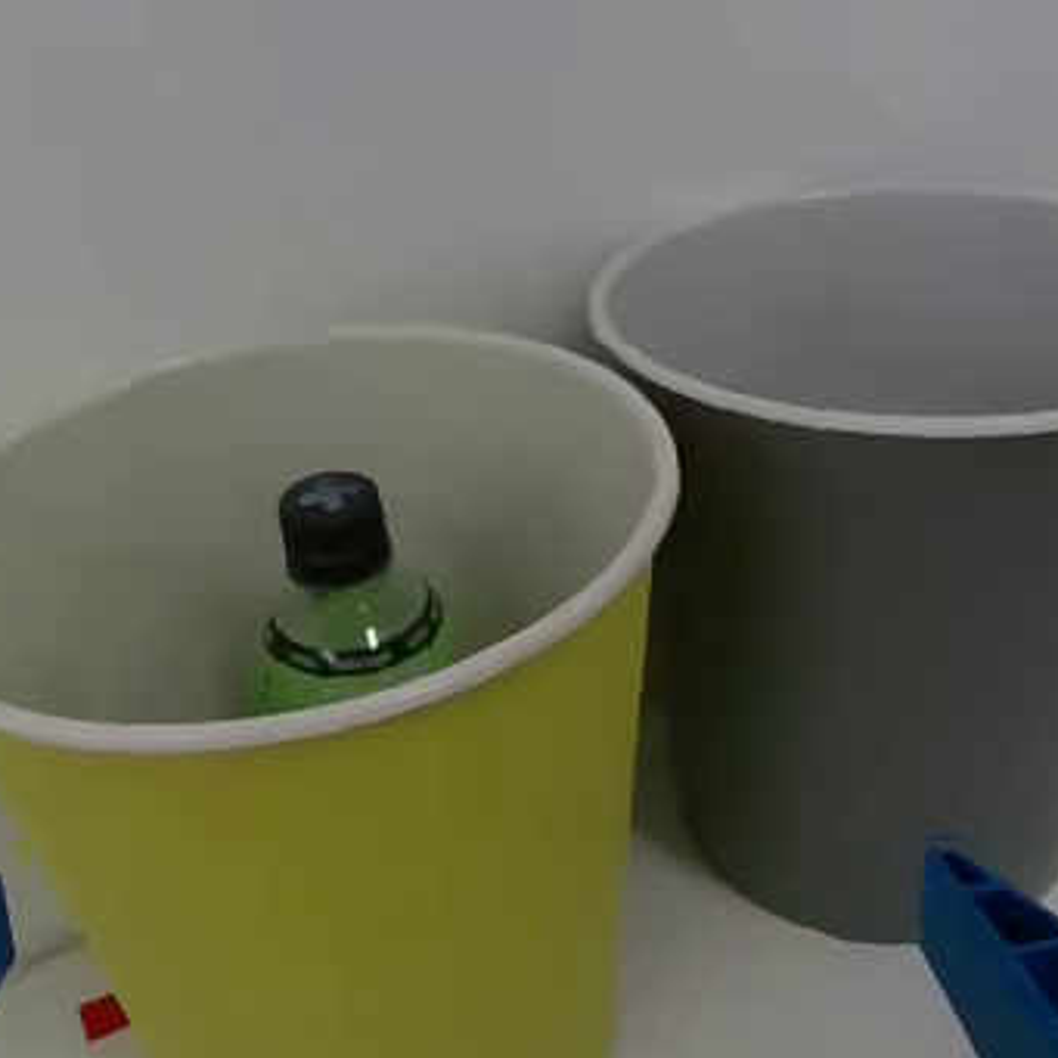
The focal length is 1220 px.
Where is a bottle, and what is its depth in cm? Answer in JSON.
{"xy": [345, 615], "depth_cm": 36.2}
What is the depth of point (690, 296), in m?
0.462
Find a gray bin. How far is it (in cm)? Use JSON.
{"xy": [926, 513], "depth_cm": 33.0}
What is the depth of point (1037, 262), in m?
0.454
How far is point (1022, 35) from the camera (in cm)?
48.8
